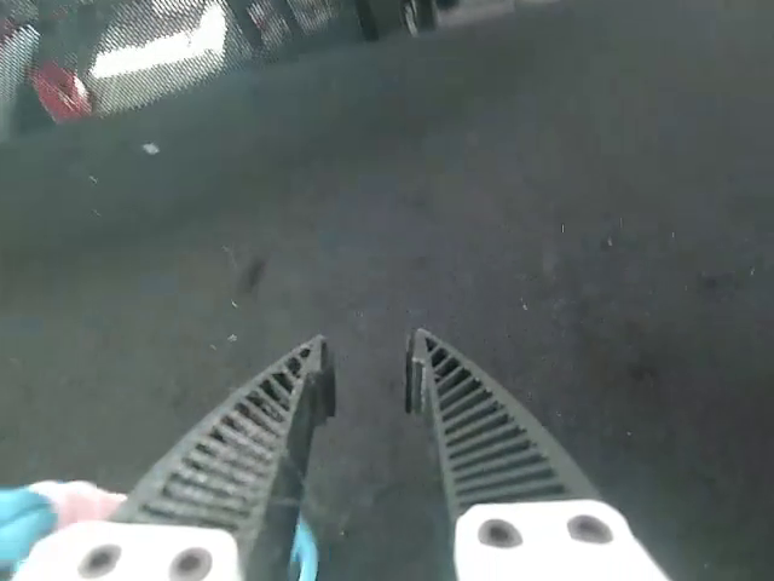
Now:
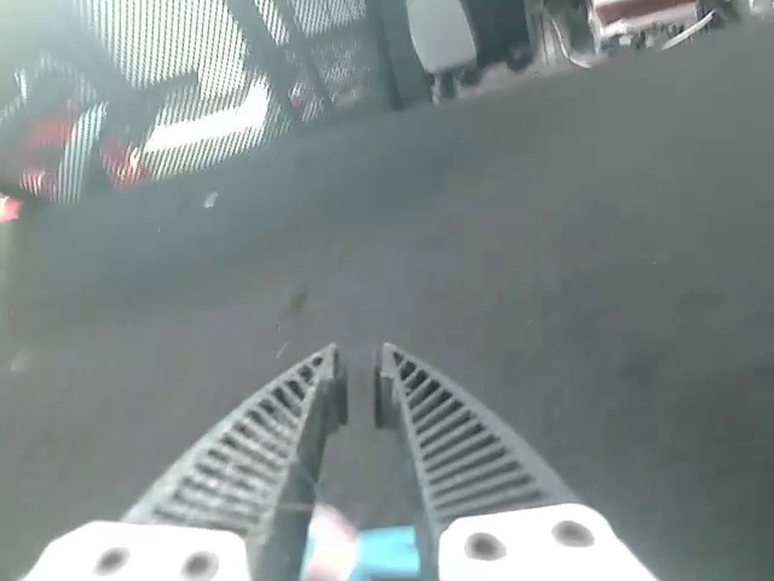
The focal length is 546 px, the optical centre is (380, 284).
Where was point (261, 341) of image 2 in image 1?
[213, 316]
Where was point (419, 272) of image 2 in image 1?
[398, 237]
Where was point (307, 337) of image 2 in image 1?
[267, 311]
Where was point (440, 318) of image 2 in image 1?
[424, 294]
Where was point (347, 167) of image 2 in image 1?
[315, 106]
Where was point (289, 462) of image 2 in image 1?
on the gripper
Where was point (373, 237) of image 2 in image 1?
[345, 193]
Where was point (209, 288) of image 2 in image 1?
[153, 249]
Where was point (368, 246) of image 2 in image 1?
[339, 203]
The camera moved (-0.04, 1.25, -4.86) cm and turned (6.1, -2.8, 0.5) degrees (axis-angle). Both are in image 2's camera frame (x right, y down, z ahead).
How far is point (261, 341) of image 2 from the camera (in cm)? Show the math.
Match in image 1: (213, 316)
Lens distortion: small
Without the rotation = (213, 316) rotated by (-6.1, 2.8, -0.5) degrees = (241, 375)
Parallax in y = 375 − 341 = 34 px
Pixels from centre = 375 − 284 = 91 px
Depth = (focal length × move down − pixels from centre × move ahead) / parallax = (546 × 1.25 − 91 × (-4.86)) / 34 = (682.5 − (-442.26)) / 34 = 1124.76 / 34 = 33.1 cm
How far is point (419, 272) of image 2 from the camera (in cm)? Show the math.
Match in image 1: (398, 237)
Lens distortion: small
Without the rotation = (398, 237) rotated by (-6.1, 2.8, -0.5) degrees = (425, 295)
Parallax in y = 295 − 272 = 23 px
Pixels from centre = 295 − 284 = 11 px
Depth = (focal length × move down − pixels from centre × move ahead) / parallax = (546 × 1.25 − 11 × (-4.86)) / 23 = (682.5 − (-53.46)) / 23 = 735.96 / 23 = 32.0 cm
